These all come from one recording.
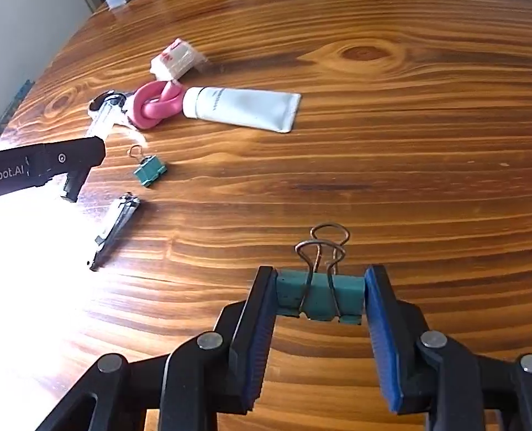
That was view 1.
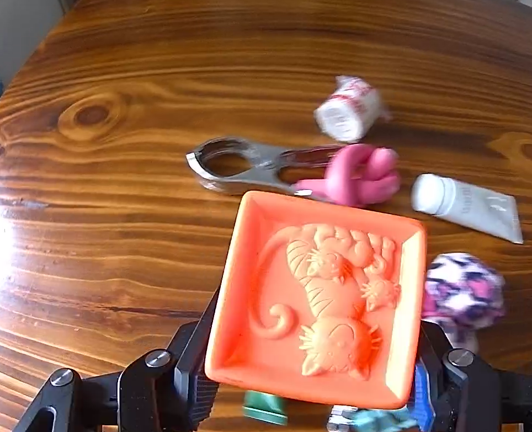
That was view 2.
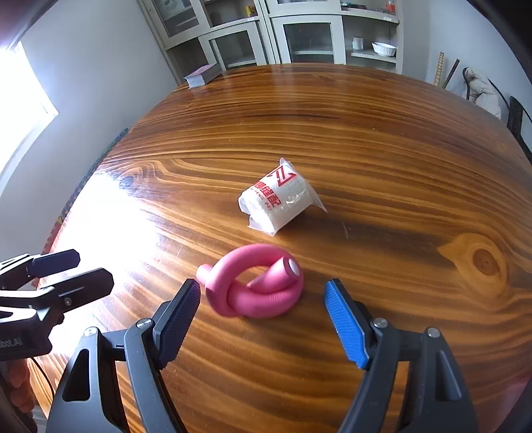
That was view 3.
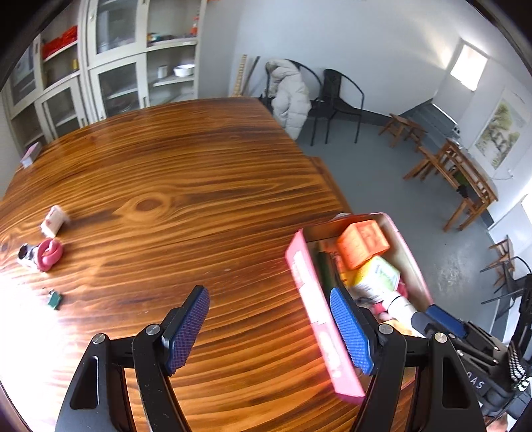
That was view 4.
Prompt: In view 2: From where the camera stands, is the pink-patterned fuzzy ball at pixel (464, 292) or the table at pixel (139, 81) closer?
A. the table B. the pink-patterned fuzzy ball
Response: B. the pink-patterned fuzzy ball

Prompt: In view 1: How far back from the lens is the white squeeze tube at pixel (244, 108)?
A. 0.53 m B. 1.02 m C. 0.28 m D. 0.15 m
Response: C. 0.28 m

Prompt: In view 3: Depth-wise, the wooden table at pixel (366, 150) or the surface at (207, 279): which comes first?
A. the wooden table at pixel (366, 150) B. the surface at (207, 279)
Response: B. the surface at (207, 279)

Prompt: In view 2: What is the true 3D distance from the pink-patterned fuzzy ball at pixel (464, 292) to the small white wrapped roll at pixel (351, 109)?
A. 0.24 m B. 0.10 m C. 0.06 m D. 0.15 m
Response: D. 0.15 m

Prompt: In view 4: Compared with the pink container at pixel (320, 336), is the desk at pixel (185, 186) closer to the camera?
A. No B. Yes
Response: A. No

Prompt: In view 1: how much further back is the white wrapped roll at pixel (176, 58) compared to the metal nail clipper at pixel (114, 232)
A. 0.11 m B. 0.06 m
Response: B. 0.06 m

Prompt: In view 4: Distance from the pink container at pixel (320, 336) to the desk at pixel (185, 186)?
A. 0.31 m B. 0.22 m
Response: A. 0.31 m

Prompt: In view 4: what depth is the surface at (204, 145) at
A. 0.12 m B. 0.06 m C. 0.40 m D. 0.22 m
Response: C. 0.40 m

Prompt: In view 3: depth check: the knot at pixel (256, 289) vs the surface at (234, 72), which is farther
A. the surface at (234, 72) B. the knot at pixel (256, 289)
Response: A. the surface at (234, 72)

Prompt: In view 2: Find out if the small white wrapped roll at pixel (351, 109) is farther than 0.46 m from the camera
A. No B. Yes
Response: A. No

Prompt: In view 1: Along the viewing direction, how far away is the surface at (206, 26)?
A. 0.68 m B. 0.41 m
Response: B. 0.41 m

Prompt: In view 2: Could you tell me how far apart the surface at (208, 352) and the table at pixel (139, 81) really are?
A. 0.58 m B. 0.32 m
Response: B. 0.32 m

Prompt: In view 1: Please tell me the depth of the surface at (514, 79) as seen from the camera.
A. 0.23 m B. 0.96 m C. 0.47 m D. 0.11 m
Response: A. 0.23 m

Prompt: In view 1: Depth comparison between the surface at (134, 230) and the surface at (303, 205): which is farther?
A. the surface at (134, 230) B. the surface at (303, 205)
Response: A. the surface at (134, 230)

